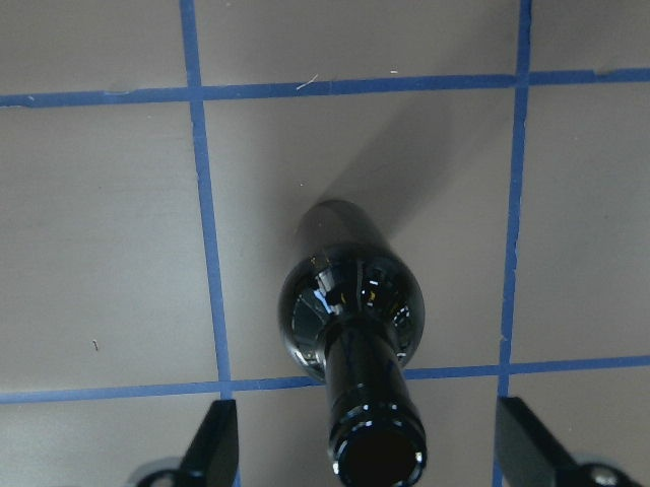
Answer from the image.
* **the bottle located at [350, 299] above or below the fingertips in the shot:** above
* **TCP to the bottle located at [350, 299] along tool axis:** 2 in
